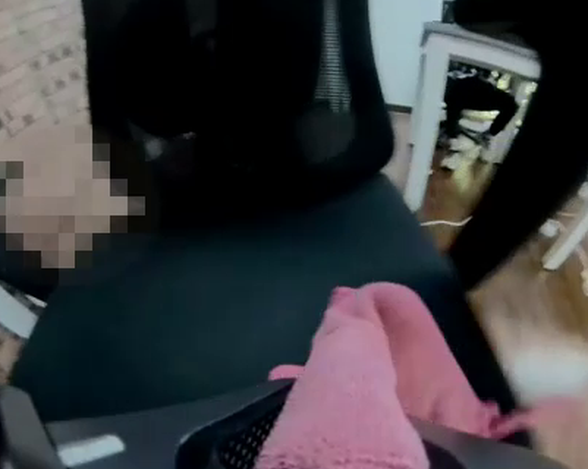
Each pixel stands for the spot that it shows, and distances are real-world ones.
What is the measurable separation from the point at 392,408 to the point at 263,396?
47mm

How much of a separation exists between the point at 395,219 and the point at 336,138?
137mm

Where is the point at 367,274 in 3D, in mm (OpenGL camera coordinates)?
(64, -35, -183)

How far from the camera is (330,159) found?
303 mm

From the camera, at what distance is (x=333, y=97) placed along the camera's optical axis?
0.257 metres

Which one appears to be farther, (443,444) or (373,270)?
(373,270)

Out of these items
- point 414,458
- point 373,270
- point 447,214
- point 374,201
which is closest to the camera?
point 414,458

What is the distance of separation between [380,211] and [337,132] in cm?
12.3

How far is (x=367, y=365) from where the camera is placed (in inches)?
2.74

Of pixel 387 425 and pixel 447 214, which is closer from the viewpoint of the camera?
pixel 387 425

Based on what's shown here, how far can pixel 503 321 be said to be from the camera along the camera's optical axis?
498 millimetres

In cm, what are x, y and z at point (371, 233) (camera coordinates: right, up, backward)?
(7.9, 0.2, -21.7)

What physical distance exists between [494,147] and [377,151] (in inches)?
70.88

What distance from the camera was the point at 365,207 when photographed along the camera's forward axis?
249 mm

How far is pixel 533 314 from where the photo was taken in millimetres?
478

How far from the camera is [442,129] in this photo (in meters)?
1.312

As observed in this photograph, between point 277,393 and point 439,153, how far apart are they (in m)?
1.766

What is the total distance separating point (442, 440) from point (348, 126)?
312 millimetres

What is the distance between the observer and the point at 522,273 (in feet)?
1.983

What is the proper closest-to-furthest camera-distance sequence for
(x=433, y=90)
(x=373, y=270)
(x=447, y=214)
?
1. (x=373, y=270)
2. (x=433, y=90)
3. (x=447, y=214)

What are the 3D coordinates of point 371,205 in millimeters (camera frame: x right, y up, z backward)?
(90, 35, -249)

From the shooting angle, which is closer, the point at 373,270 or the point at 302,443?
the point at 302,443

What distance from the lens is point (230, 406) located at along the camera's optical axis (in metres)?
0.060
